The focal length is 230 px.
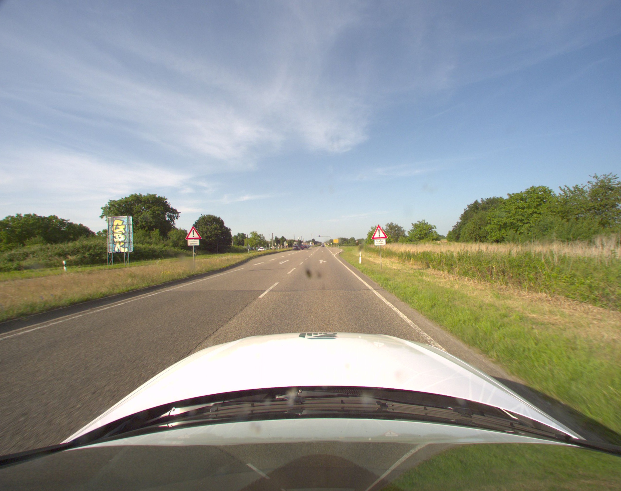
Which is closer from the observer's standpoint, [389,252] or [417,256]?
[417,256]

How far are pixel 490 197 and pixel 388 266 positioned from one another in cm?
8593

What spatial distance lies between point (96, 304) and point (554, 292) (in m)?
12.7

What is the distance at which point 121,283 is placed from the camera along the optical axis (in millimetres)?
7801

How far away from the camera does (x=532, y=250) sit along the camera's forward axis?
8797mm

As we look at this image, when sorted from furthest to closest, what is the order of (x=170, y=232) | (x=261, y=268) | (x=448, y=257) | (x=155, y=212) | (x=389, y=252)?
(x=155, y=212), (x=170, y=232), (x=389, y=252), (x=261, y=268), (x=448, y=257)

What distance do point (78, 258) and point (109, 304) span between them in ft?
101

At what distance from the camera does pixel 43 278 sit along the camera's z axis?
7.09 meters

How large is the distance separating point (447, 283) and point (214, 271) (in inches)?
454

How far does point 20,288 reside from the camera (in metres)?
6.02

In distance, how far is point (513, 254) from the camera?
9704 mm

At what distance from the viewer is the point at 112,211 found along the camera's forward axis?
5412cm

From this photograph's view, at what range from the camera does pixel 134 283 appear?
8323 millimetres

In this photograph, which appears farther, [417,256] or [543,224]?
[543,224]

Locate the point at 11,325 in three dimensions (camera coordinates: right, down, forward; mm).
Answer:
(-5768, 1526, 4418)

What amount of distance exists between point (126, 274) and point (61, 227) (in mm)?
67388

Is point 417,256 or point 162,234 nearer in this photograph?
point 417,256

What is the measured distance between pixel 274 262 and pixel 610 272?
18.6 meters

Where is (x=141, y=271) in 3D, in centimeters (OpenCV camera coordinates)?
(-737, 113, 986)

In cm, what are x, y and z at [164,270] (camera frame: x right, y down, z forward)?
(-691, 118, 1066)

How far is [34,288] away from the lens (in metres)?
6.31

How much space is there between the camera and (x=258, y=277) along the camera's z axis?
36.4 ft

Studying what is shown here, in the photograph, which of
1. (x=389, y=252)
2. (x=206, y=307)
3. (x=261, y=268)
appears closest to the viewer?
(x=206, y=307)
